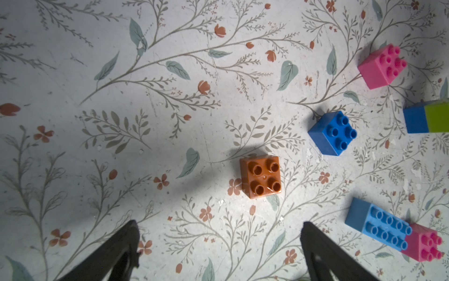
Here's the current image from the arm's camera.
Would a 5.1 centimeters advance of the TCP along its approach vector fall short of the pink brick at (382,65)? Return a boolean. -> true
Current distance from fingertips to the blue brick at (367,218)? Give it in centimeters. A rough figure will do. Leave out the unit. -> 17
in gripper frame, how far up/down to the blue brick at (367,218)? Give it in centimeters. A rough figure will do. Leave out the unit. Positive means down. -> 6
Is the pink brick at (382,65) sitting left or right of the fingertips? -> right
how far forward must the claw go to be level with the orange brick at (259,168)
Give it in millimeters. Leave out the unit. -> 48
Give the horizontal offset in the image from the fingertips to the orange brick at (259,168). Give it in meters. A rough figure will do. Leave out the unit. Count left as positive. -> -0.03
